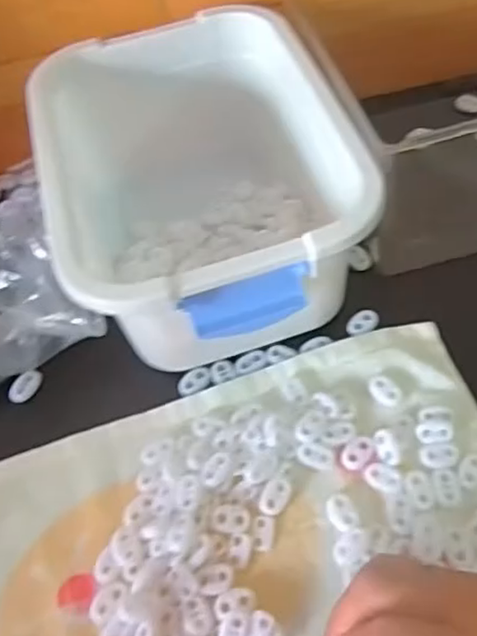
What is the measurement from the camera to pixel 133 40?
0.484 meters

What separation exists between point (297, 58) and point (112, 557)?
0.335 metres

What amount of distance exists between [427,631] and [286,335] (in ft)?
0.775

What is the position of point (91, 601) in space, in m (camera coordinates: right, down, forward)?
(-0.080, 0.155, 0.375)

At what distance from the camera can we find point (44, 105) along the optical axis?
44.3cm

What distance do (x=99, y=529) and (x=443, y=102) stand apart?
1.480ft

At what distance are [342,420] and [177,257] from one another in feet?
0.558

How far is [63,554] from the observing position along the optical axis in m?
0.391

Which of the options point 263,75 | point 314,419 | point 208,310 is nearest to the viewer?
point 208,310

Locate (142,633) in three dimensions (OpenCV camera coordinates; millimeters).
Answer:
(-49, 163, 355)

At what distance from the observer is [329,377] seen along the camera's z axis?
427 millimetres

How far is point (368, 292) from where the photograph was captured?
51.6cm

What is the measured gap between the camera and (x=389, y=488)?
0.383m

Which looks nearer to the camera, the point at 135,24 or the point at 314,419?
the point at 314,419

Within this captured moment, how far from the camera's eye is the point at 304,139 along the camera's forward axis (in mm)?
461

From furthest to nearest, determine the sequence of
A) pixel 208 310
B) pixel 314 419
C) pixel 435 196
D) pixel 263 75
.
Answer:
1. pixel 435 196
2. pixel 263 75
3. pixel 314 419
4. pixel 208 310

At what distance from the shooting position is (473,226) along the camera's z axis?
50.7 cm

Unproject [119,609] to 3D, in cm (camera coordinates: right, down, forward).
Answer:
(-6.3, 15.5, 36.5)

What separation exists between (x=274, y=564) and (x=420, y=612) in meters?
0.138

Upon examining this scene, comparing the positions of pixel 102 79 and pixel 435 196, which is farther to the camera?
pixel 435 196

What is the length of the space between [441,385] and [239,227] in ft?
0.622

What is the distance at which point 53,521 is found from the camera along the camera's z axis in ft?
1.315

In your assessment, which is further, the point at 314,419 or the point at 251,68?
the point at 251,68
